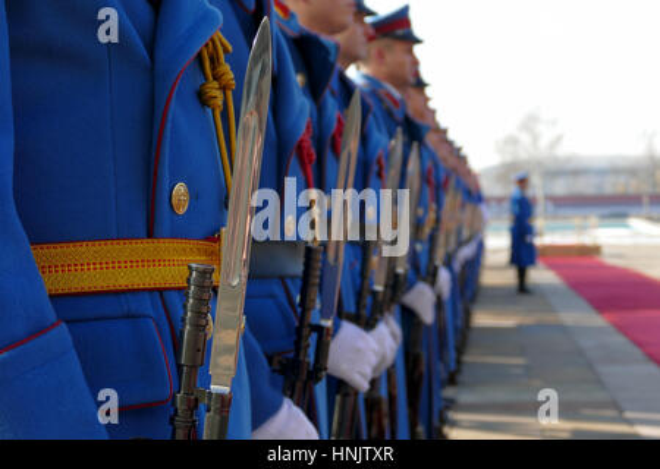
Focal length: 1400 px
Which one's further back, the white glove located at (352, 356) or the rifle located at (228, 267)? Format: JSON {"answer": "white glove"}
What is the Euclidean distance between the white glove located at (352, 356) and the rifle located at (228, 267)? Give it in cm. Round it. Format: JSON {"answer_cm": 52}
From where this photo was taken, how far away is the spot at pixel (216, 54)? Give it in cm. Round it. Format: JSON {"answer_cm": 114}
